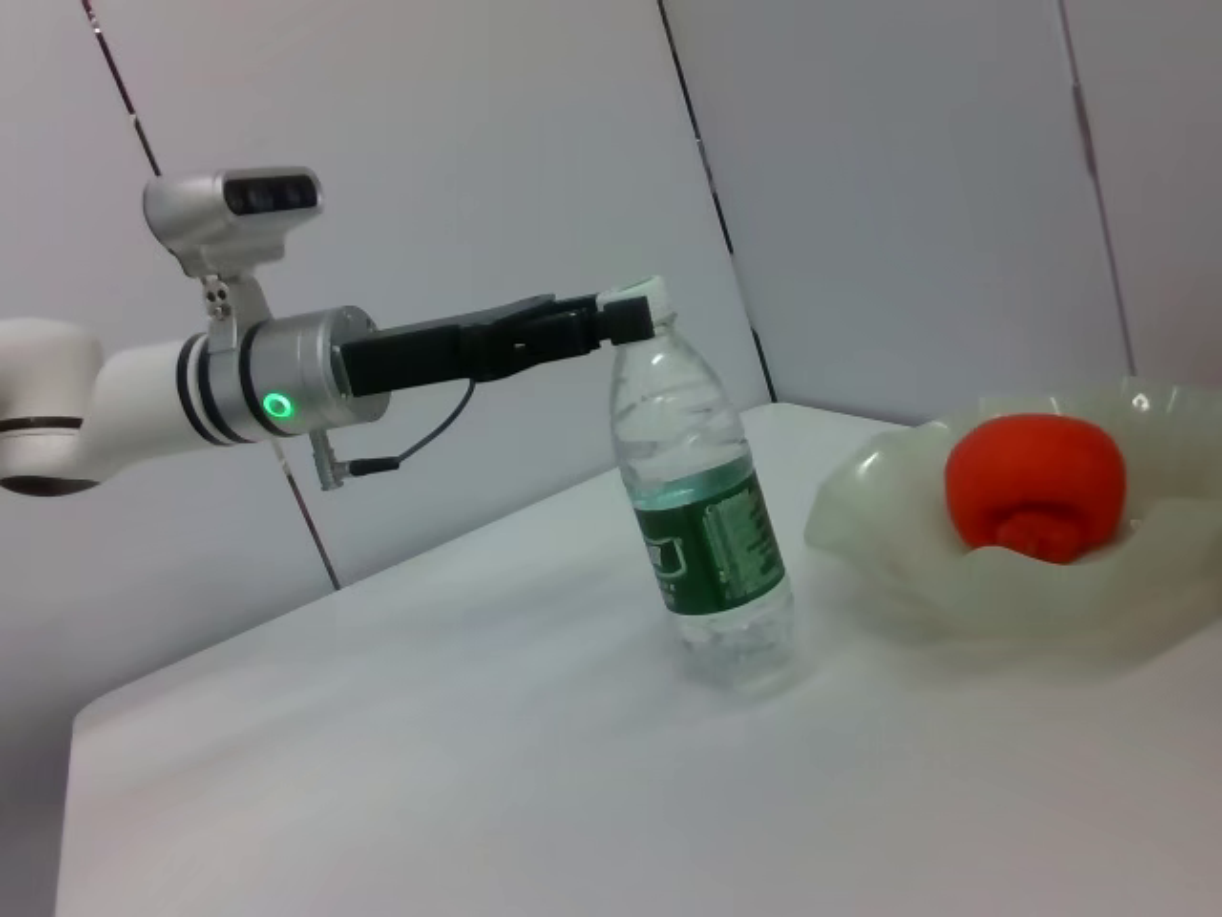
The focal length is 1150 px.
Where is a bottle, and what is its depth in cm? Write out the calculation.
Location: (676, 428)
Edge pixels: (627, 288), (758, 681)
Size in the image = sqrt((758 - 627)^2 + (681 - 288)^2) = 414 px
Physical size: about 20.3 cm
Depth = focal length * physical size / size in the image = 1150 * 20.3 / 414 = 56.4 cm
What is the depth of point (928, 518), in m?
0.618
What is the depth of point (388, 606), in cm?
83.4
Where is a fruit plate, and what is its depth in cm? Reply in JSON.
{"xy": [881, 516], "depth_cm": 62.0}
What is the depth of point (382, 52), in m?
0.854
